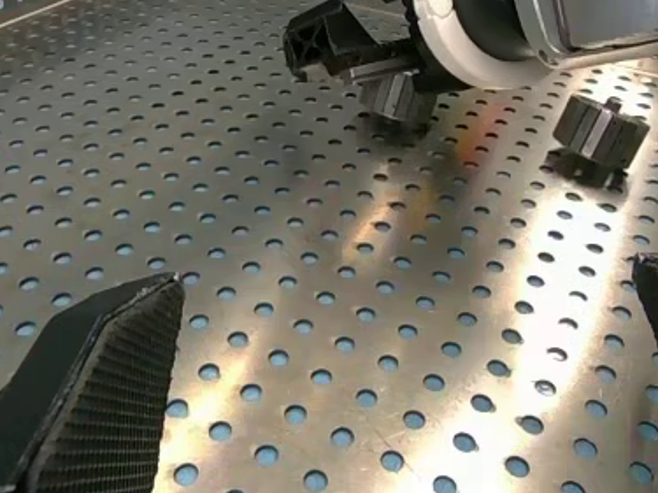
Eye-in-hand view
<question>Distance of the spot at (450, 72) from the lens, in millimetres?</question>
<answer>246</answer>
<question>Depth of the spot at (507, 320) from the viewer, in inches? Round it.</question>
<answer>9</answer>
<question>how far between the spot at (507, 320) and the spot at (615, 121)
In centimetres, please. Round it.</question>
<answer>11</answer>
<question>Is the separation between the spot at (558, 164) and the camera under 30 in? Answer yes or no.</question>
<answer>yes</answer>
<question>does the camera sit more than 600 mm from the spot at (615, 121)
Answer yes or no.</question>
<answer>no</answer>
